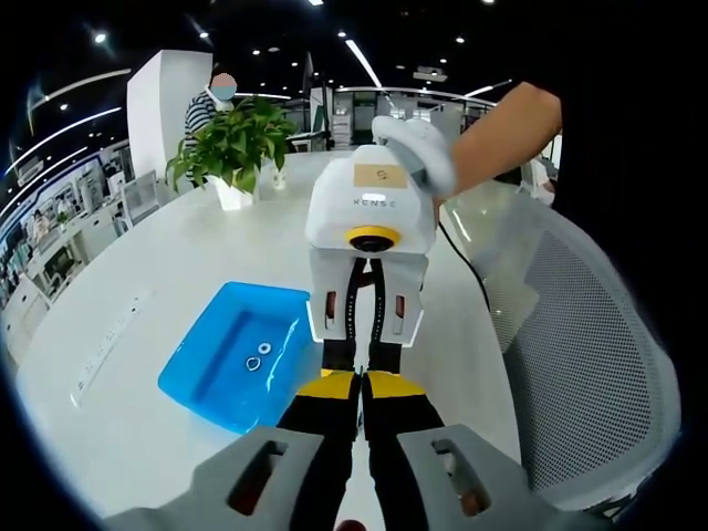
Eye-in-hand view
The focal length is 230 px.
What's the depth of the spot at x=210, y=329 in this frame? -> 22.9cm.
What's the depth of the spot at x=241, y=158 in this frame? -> 51.0cm.
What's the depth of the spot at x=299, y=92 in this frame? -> 422.1cm.
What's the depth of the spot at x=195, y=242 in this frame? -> 47.4cm.
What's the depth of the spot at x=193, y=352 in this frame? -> 19.6cm.
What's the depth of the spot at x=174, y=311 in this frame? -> 28.7cm.
